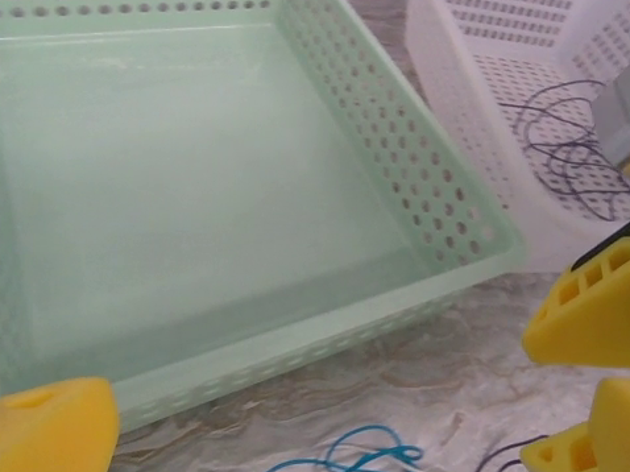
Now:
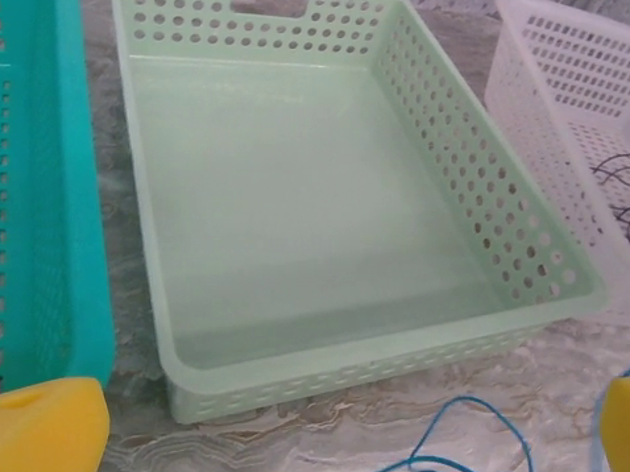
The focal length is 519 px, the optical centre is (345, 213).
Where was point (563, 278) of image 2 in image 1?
[482, 235]
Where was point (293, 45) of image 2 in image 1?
[181, 7]
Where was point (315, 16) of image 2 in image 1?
out of view
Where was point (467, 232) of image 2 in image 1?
[386, 194]
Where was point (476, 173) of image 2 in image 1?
[388, 128]
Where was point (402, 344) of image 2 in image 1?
[283, 342]
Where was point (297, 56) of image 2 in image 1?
[188, 18]
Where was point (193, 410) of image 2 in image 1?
hidden
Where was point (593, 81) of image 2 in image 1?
[521, 10]
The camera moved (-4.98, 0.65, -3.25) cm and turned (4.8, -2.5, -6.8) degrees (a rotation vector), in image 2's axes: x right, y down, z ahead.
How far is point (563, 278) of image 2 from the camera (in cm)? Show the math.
Match in image 1: (482, 235)
Lens distortion: small
Corrected for the turn = (482, 235) rotated by (-4.8, 2.5, 6.8) degrees = (501, 297)
Disparity in x = 501 - 563 = -62 px
Pixels from centre = 501 - 345 = 156 px
Depth = (focal length * move right - pixels from centre * move ahead) / disparity = (519 * (-4.98) - 156 * (-3.25)) / (-62) = (-2584.62 - (-507)) / (-62) = -2077.62 / (-62) = 33.5 cm
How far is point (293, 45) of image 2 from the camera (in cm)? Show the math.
Match in image 1: (181, 7)
Lens distortion: small
Corrected for the turn = (181, 7) rotated by (-4.8, 2.5, 6.8) degrees = (232, 42)
Disparity in x = 232 - 293 = -61 px
Pixels from centre = 232 - 345 = -113 px
Depth = (focal length * move right - pixels from centre * move ahead) / disparity = (519 * (-4.98) - (-113) * (-3.25)) / (-61) = (-2584.62 - 367.25) / (-61) = -2951.87 / (-61) = 48.4 cm
